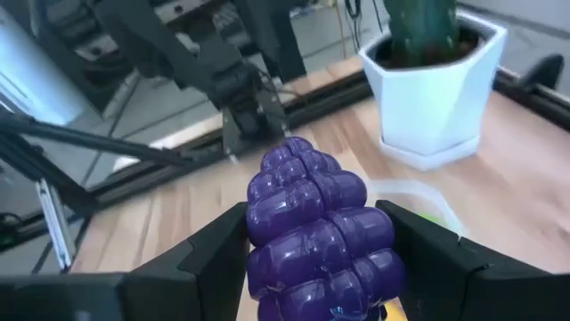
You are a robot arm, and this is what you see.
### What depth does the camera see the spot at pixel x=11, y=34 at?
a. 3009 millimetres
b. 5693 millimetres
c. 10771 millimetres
a

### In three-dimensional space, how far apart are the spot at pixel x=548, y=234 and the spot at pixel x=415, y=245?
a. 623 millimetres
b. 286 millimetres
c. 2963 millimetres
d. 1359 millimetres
b

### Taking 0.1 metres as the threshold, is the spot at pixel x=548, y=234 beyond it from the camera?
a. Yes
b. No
a

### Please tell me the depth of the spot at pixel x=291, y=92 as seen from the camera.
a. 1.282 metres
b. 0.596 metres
b

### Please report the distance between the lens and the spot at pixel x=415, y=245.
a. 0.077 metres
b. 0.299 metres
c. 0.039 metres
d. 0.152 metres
a

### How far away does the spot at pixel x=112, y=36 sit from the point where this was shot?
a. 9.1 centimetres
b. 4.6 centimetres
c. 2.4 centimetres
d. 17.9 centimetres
d

